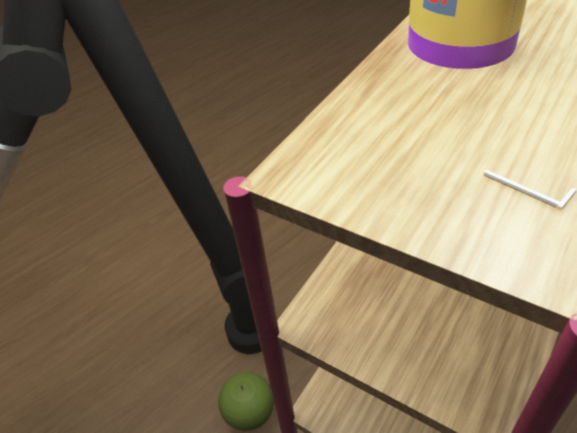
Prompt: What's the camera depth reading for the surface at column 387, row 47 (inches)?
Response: 13.9

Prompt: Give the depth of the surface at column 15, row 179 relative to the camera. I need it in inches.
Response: 46.6

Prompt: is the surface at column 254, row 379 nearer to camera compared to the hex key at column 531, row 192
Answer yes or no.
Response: No.

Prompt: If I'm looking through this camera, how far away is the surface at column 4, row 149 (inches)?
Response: 18.7

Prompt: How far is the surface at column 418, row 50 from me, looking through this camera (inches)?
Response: 13.2

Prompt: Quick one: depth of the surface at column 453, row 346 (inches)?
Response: 13.6

